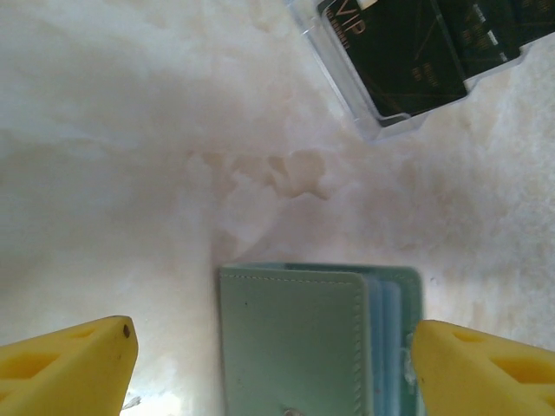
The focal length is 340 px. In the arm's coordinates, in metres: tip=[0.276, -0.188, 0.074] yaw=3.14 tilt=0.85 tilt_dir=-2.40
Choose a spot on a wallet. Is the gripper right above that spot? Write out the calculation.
Wallet: at (316, 335)
Going straight down, the gripper lands at: (178, 302)
Offset right in the image ~ 0.024 m
Offset up in the image ~ -0.005 m
Image right, in the arm's axes = (cos(yaw), sin(yaw)) = (cos(3.14), sin(3.14)) = (-1.000, 0.002)
Image up, in the arm's axes = (-sin(yaw), cos(yaw)) = (-0.002, -1.000)
Move = offset right * image right + offset up * image up = 0.024 * (-1.000, 0.002) + (-0.005) * (-0.002, -1.000) = (-0.024, 0.005) m
Target = tip + move = (0.276, -0.188) + (-0.024, 0.005) = (0.252, -0.183) m
Length of the move = sqrt((-0.024)**2 + 0.005**2) = 0.025 m
Lined up (within 0.02 m)? 0.025 >= 0.02, so no
